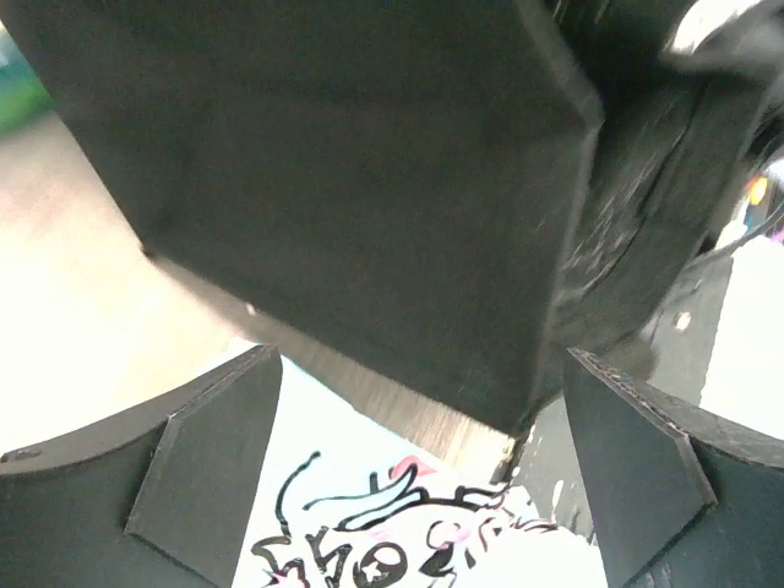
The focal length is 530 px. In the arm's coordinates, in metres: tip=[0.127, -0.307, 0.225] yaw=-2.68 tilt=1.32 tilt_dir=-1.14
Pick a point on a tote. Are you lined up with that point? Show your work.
Tote: at (376, 184)
Where the gripper would land if lowered vertically: (387, 464)
Gap right in the picture ≈ -0.014 m
Gap up in the picture ≈ 0.065 m
Picture right, in the arm's axes = (cos(yaw), sin(yaw)) = (cos(-2.68), sin(-2.68)) = (-0.895, -0.445)
Picture up, in the arm's axes = (-sin(yaw), cos(yaw)) = (0.445, -0.895)
Move = gap right × picture right + gap up × picture up = -0.014 × (-0.895, -0.445) + 0.065 × (0.445, -0.895) = (0.041, -0.052) m
Target = tip + move = (0.127, -0.307) + (0.041, -0.052) = (0.168, -0.359) m
Distance to move = √(0.041² + (-0.052)²) = 0.066 m
Lined up (within 0.02 m)? 0.066 ≥ 0.02, so no
